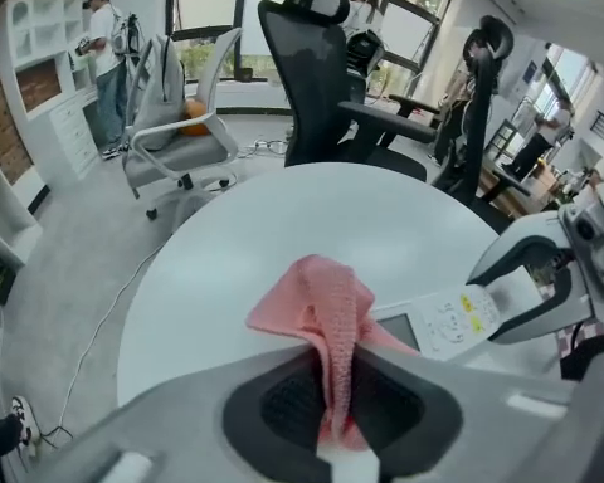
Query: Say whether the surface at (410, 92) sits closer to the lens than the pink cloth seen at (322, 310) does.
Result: Nope
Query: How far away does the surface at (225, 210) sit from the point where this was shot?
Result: 19.1 cm
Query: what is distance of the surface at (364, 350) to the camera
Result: 8.6 cm
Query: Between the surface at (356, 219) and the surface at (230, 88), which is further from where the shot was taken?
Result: The surface at (230, 88)
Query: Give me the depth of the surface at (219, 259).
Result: 15.7 cm
